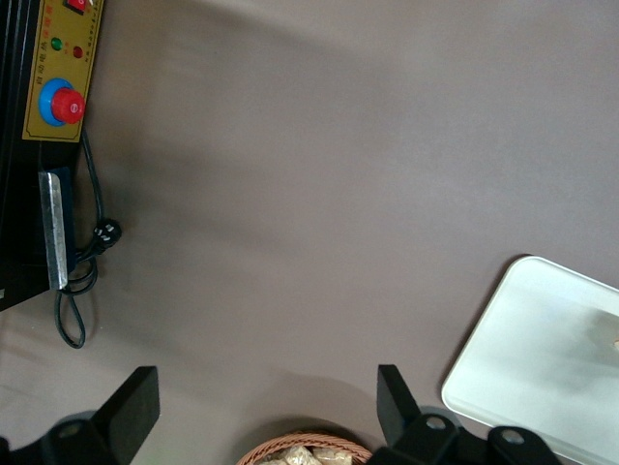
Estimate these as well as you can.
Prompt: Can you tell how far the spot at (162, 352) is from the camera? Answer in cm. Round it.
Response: 56 cm

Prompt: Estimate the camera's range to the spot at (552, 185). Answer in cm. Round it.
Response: 49 cm

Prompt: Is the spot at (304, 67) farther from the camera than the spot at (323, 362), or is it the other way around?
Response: The spot at (323, 362)

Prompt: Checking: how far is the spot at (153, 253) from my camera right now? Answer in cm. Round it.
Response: 53 cm

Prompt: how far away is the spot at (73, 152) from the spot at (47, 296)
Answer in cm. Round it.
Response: 23 cm

